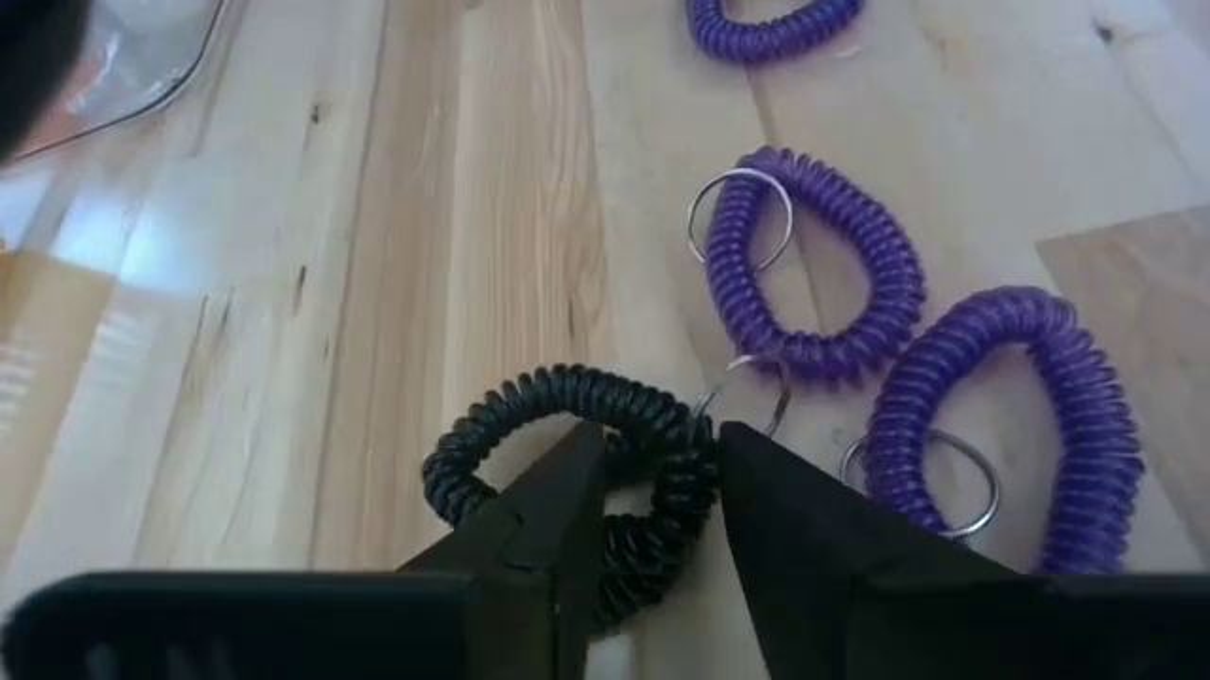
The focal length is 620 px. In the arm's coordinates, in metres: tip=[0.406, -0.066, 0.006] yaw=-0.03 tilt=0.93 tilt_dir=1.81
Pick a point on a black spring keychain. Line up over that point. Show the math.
Black spring keychain: at (568, 391)
Going straight down, the gripper lands at: (666, 452)
Offset right in the image ≈ -0.017 m
Offset up in the image ≈ 0.012 m
Image right, in the arm's axes = (cos(yaw), sin(yaw)) = (cos(-0.03), sin(-0.03)) = (1.000, -0.030)
Image up, in the arm's axes = (-sin(yaw), cos(yaw)) = (0.030, 1.000)
Move = offset right × image right + offset up × image up = -0.017 × (1.000, -0.030) + 0.012 × (0.030, 1.000) = (-0.017, 0.013) m
Target = tip + move = (0.406, -0.066) + (-0.017, 0.013) = (0.389, -0.053) m
Distance to move = √((-0.017)² + 0.013²) = 0.021 m
Lined up already (within 0.02 m)? 0.021 ≥ 0.02, so no
